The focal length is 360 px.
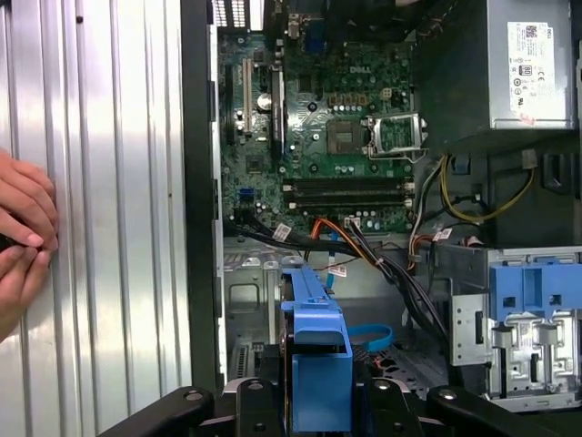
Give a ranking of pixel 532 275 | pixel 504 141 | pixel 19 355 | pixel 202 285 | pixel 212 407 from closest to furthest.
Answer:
pixel 212 407 < pixel 202 285 < pixel 532 275 < pixel 504 141 < pixel 19 355

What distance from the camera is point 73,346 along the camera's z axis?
0.435 m

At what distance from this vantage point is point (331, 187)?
0.436m

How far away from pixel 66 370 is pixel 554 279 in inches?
20.86

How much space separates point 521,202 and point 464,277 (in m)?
0.130

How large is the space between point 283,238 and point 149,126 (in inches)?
8.85

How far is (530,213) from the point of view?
38.8cm

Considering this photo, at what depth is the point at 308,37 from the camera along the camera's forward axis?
1.394 ft

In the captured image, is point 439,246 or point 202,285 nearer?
point 202,285

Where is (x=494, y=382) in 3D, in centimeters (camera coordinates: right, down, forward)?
(18.0, 14.0, 31.3)

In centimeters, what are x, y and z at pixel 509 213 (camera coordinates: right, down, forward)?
(26.0, -1.1, 42.1)

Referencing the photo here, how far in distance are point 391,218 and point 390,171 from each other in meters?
0.059

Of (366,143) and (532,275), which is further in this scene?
(366,143)

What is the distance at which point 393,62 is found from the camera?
17.63 inches

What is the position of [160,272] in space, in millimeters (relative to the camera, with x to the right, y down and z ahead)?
(-158, 62, 445)

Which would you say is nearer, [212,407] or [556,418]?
[212,407]

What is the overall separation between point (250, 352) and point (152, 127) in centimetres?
29.6

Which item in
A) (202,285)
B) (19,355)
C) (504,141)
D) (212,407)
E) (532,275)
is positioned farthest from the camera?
(19,355)

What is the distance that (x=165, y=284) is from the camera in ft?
1.453

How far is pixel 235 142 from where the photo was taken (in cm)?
43.0

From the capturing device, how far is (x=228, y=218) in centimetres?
42.3

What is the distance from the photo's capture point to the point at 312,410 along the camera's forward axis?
0.123 meters

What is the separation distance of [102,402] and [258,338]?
0.207m
